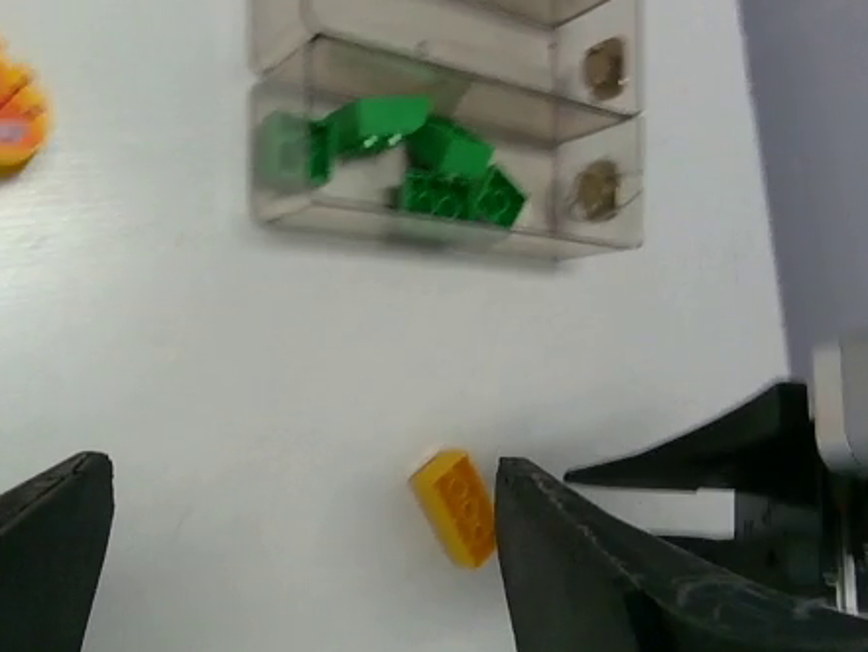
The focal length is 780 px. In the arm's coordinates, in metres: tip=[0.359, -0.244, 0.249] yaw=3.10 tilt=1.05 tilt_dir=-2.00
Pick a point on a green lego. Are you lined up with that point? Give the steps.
Green lego: pixel (374, 123)
Where the gripper would land, going straight down: (36, 442)
Error right in the image ≈ 0.155 m
Error up in the image ≈ 0.164 m
Image right, in the arm's axes = (cos(yaw), sin(yaw)) = (cos(3.10), sin(3.10)) = (-0.999, 0.042)
Image up, in the arm's axes = (-sin(yaw), cos(yaw)) = (-0.042, -0.999)
Move = error right × image right + error up × image up = 0.155 × (-0.999, 0.042) + 0.164 × (-0.042, -0.999) = (-0.162, -0.157) m
Goal = tip + move = (0.359, -0.244) + (-0.162, -0.157) = (0.197, -0.401) m
Distance to move = √((-0.162)² + (-0.157)²) = 0.226 m
Lined up (within 0.02 m)? 0.226 ≥ 0.02, so no
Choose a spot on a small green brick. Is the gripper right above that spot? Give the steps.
Small green brick: pixel (292, 146)
Where the gripper would land, going straight down: (36, 442)
Error right in the image ≈ 0.101 m
Error up in the image ≈ 0.138 m
Image right, in the arm's axes = (cos(yaw), sin(yaw)) = (cos(3.10), sin(3.10)) = (-0.999, 0.042)
Image up, in the arm's axes = (-sin(yaw), cos(yaw)) = (-0.042, -0.999)
Move = error right × image right + error up × image up = 0.101 × (-0.999, 0.042) + 0.138 × (-0.042, -0.999) = (-0.107, -0.134) m
Goal = tip + move = (0.359, -0.244) + (-0.107, -0.134) = (0.252, -0.378) m
Distance to move = √((-0.107)² + (-0.134)²) = 0.171 m
Lined up (within 0.02 m)? 0.171 ≥ 0.02, so no
